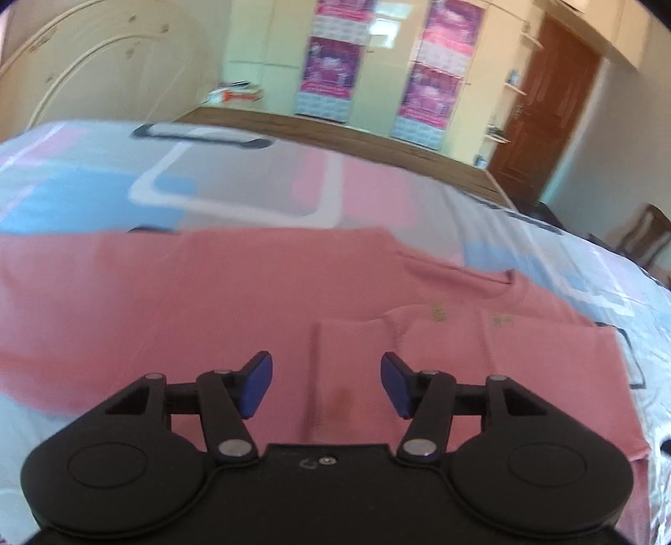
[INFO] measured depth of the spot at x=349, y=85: 6.3 ft
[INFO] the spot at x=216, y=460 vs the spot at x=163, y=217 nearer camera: the spot at x=216, y=460
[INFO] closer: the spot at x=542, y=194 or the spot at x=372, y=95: the spot at x=372, y=95
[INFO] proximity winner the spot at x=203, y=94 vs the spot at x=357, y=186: the spot at x=357, y=186
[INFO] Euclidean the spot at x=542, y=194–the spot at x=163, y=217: 12.2 ft
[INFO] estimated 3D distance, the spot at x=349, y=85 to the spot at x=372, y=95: 0.6 ft
